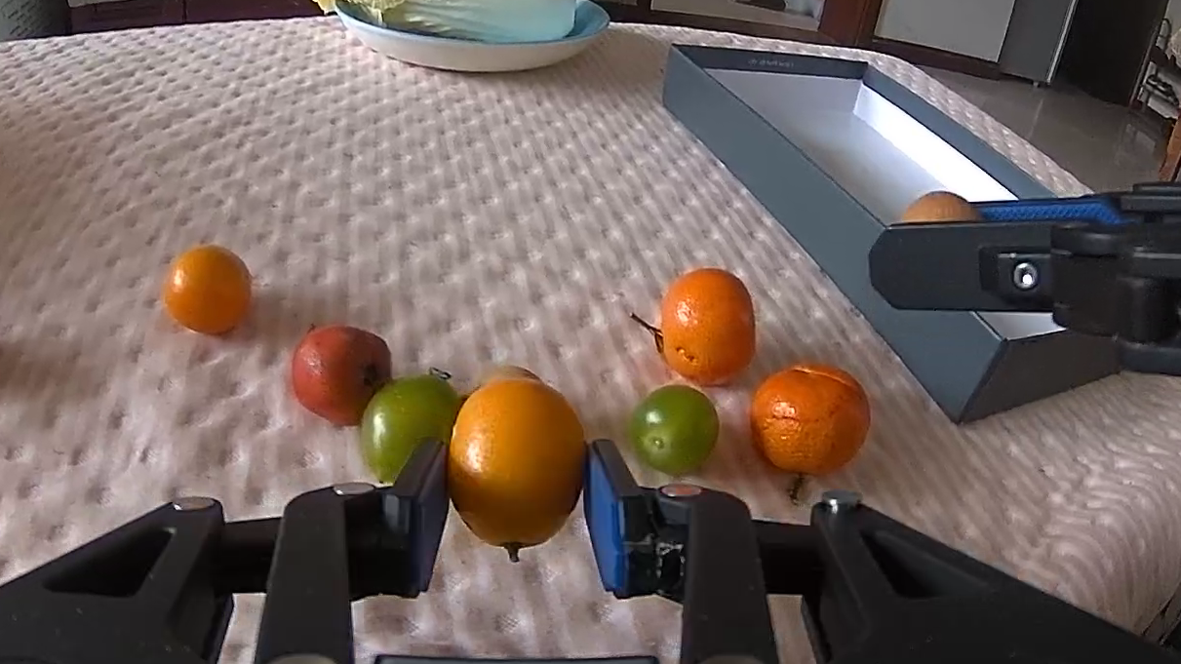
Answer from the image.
From this photo, how wide is the green lime-like fruit near (674, 430)? No need to be exact. -> approximately 0.03 metres
When you look at this picture and think about how far things are from the camera, which would you say is nearer, the green lime-like fruit near (674, 430) or the big orange near (517, 448)? -> the big orange
how far is it the green lime-like fruit near (674, 430) to the big orange near (517, 448)
No need to be exact. -> approximately 0.08 metres
